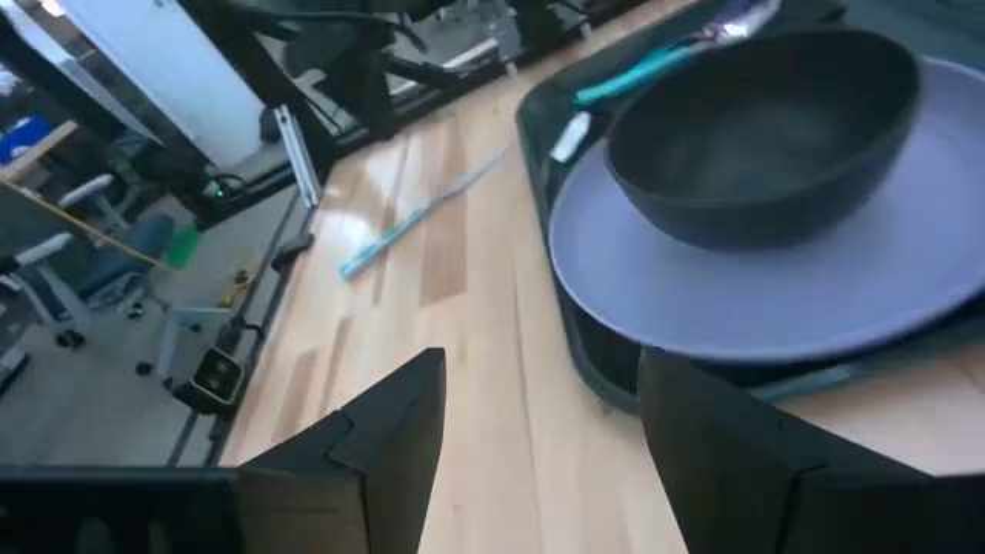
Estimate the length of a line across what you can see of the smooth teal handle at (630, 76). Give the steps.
True span: about 12.0 cm
Opposite edges: (577, 105), (686, 47)
Span in the image = sqrt((686 - 577)^2 + (105 - 47)^2) = 123 px
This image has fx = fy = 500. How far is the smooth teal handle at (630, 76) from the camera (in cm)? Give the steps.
Distance from the camera = focal length * true span / span in the image = 500 * 12.0 / 123 = 48.8 cm
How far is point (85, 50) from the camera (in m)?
3.573
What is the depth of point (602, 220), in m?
0.358
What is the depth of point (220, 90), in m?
3.916
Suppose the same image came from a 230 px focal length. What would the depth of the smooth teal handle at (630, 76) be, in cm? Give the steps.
Distance from the camera = focal length * true span / span in the image = 230 * 12.0 / 123 = 22.4 cm
